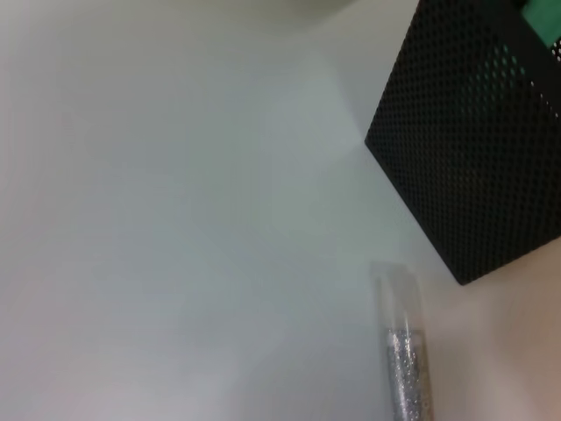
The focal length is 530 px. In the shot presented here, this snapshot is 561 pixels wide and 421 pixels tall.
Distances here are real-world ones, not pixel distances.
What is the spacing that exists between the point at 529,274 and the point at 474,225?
0.05m

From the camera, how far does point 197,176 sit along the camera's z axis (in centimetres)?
21.5

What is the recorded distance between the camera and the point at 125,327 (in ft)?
0.64

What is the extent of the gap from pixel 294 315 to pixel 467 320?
0.214 feet

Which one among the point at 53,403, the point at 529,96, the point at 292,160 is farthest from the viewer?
the point at 292,160

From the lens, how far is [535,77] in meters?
0.12

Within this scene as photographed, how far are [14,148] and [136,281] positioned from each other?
0.246ft

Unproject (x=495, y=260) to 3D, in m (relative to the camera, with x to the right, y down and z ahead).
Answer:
(0.066, 0.016, 0.170)

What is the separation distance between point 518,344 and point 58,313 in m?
0.17

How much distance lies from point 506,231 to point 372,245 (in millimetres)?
62

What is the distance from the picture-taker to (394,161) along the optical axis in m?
0.20

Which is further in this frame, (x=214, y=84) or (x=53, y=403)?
(x=214, y=84)

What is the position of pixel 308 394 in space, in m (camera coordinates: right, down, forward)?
(0.008, 0.065, 0.191)

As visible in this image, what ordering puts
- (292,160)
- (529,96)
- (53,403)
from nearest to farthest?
(529,96) < (53,403) < (292,160)

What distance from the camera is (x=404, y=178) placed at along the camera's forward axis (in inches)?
7.96

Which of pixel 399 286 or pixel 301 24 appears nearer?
pixel 399 286

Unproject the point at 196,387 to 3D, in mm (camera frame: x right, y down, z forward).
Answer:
(-32, 63, 191)

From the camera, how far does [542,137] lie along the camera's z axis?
122 mm

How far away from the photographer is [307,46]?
23.4 cm

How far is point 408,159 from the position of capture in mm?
191

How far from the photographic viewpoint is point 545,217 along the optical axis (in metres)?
0.14

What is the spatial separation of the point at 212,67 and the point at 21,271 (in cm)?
11.2

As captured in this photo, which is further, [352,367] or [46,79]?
[46,79]
